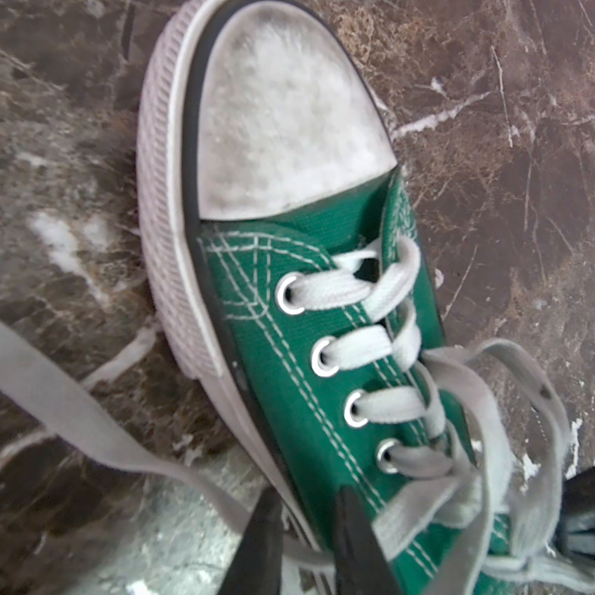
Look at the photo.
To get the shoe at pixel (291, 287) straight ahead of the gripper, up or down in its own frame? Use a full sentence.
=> For pointing at the shoe at pixel (291, 287), the required vertical shift in the gripper frame is up.
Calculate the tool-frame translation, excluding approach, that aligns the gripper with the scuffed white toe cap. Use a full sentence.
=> Lining the jaws up with the scuffed white toe cap requires a translation of 2 mm left and 74 mm up.
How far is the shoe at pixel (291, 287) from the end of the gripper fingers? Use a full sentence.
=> The shoe at pixel (291, 287) lies roughly 49 mm from the fingertips.
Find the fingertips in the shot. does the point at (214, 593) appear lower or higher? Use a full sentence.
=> The point at (214, 593) is lower in the shot.
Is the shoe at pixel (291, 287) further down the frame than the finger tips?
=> No.
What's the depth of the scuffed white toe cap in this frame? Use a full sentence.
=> Relative to the camera, the scuffed white toe cap sits at a depth of 97 mm.
